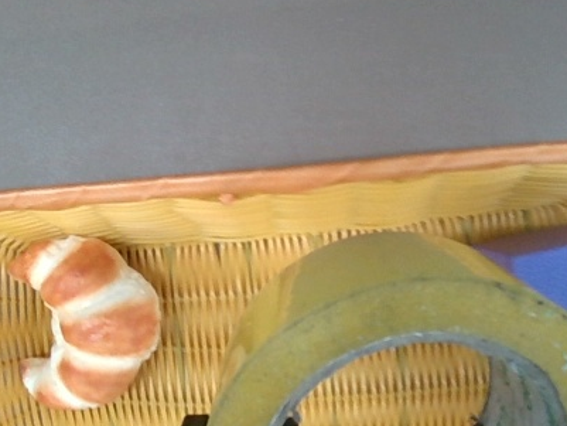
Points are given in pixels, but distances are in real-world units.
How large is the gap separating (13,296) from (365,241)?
0.24 meters

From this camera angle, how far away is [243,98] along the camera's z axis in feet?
1.08

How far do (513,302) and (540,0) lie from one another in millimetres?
263

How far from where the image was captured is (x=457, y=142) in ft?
1.09

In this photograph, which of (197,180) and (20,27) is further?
(20,27)

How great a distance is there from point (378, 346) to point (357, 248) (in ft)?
0.12

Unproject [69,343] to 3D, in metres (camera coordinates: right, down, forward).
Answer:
(-0.113, 0.069, 0.283)

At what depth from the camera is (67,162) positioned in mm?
331

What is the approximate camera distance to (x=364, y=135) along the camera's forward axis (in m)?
0.33

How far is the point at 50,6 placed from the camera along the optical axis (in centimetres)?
32.7

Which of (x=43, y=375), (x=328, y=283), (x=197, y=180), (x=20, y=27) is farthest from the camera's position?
(x=20, y=27)

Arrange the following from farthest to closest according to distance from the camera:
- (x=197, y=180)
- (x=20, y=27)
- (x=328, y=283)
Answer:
(x=20, y=27)
(x=197, y=180)
(x=328, y=283)

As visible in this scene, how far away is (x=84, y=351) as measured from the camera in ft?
0.93

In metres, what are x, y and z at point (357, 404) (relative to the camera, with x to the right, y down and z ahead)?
(0.046, 0.120, 0.335)

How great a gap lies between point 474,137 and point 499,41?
5.6 centimetres

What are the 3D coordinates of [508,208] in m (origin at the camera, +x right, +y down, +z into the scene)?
(0.132, -0.002, 0.324)

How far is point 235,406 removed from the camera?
0.438 ft

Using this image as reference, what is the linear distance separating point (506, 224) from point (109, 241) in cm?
23.6

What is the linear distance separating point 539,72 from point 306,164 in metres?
0.15

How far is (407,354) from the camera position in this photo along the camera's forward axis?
1.091 ft

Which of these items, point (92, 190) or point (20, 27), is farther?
point (20, 27)

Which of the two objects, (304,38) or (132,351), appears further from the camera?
(304,38)

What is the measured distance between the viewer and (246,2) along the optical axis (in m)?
0.33
